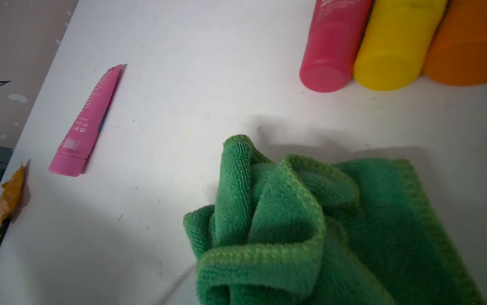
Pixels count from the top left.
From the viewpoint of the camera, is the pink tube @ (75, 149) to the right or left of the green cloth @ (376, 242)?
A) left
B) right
A
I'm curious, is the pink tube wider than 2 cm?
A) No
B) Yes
B
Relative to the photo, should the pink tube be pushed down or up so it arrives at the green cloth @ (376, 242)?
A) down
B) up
A
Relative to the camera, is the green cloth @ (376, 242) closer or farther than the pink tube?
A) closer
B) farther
A
